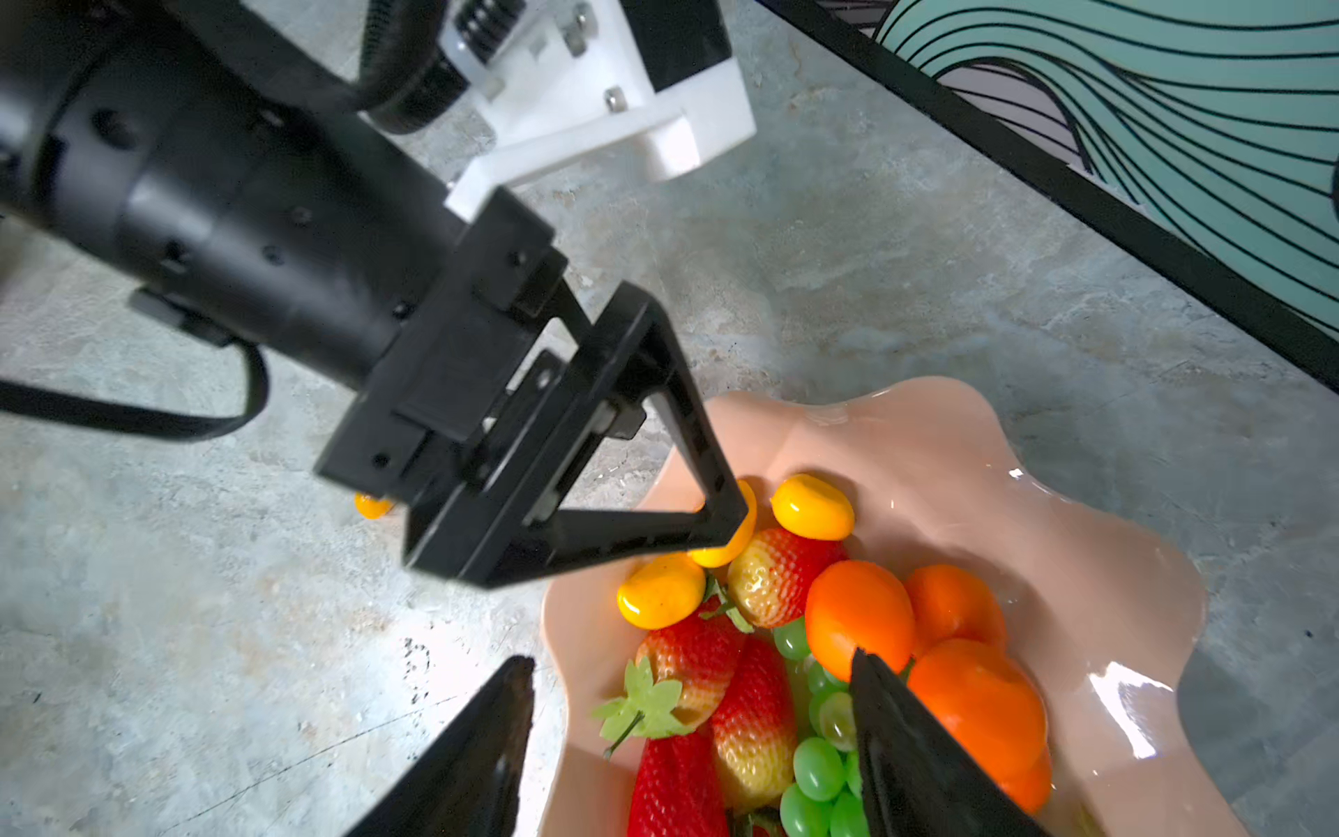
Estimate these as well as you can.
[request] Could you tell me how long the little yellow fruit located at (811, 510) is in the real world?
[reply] Somewhere around 0.035 m.
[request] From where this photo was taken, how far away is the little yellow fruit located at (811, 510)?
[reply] That's 0.202 m.
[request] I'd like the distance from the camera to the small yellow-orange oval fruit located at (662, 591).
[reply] Its depth is about 0.197 m.
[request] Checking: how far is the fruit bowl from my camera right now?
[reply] Close to 0.177 m.
